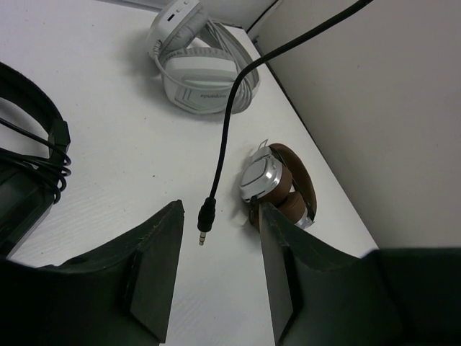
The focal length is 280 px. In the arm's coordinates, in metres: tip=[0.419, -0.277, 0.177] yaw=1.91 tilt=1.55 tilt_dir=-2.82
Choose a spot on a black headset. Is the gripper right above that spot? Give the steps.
Black headset: pixel (32, 180)
Where the gripper would land: (108, 286)
Error right in the picture ≈ -0.087 m
Error up in the picture ≈ 0.039 m
Picture right, in the arm's axes = (cos(yaw), sin(yaw)) = (cos(1.91), sin(1.91)) = (-0.333, 0.943)
Picture up, in the arm's axes = (-sin(yaw), cos(yaw)) = (-0.943, -0.333)
Move = error right · picture right + error up · picture up = -0.087 · (-0.333, 0.943) + 0.039 · (-0.943, -0.333) = (-0.008, -0.095) m
New position = tip + move = (0.419, -0.277) + (-0.008, -0.095) = (0.411, -0.372) m
Distance to move = √((-0.008)² + (-0.095)²) = 0.095 m
Lined up (within 0.02 m)? 0.095 ≥ 0.02, so no
